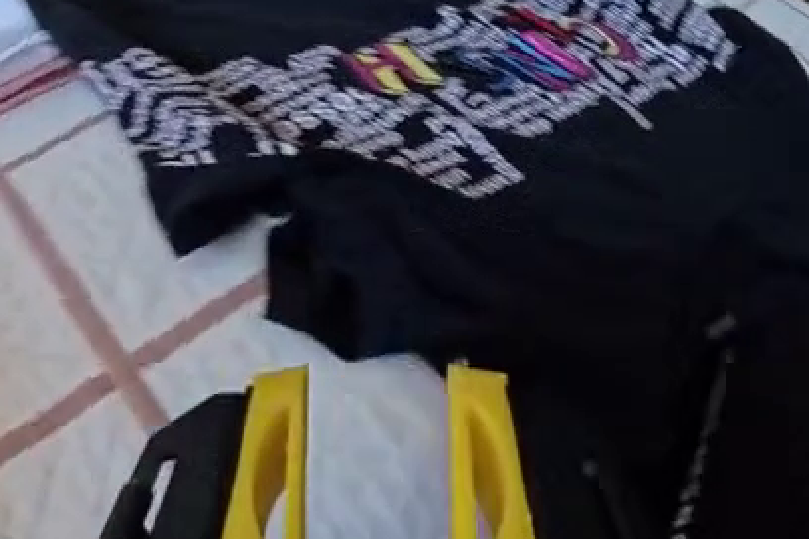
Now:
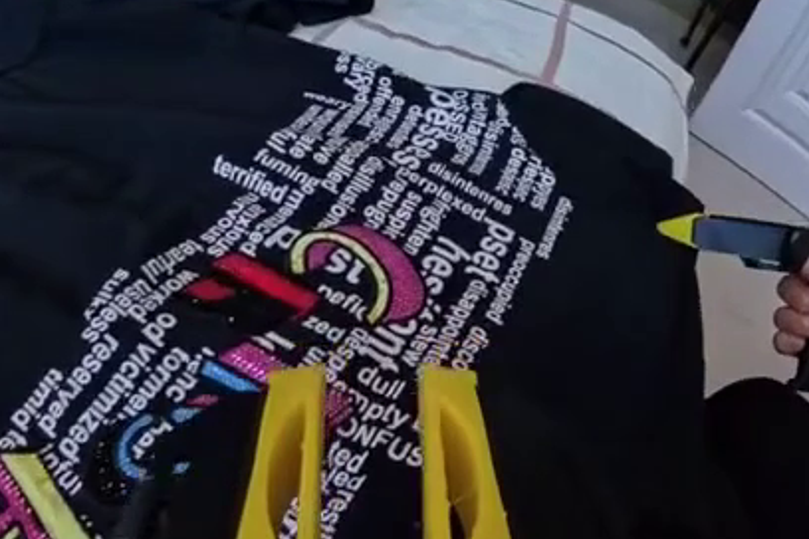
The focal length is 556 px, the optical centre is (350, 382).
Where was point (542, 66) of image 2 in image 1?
[738, 3]
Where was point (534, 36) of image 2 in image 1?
out of view
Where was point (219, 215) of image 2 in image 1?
[509, 0]
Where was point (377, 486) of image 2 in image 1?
[589, 108]
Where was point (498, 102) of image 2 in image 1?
[697, 3]
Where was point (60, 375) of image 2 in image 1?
[408, 28]
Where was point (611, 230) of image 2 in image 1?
[765, 81]
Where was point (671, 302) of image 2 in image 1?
[805, 134]
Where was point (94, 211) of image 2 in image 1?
out of view
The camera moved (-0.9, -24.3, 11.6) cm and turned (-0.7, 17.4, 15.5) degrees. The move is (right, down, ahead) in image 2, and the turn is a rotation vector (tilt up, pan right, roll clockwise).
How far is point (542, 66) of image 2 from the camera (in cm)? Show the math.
In image 1: (738, 3)
Lens distortion: too large to triangulate
Depth ≈ 41.9 cm
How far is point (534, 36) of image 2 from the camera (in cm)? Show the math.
In image 1: out of view, so can't triangulate
Depth ≈ 45.1 cm
